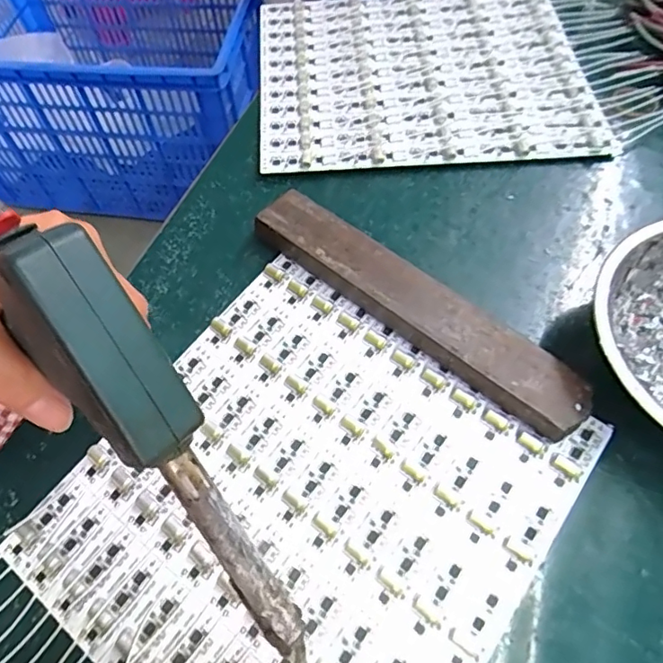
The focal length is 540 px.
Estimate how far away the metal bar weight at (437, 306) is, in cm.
30.0
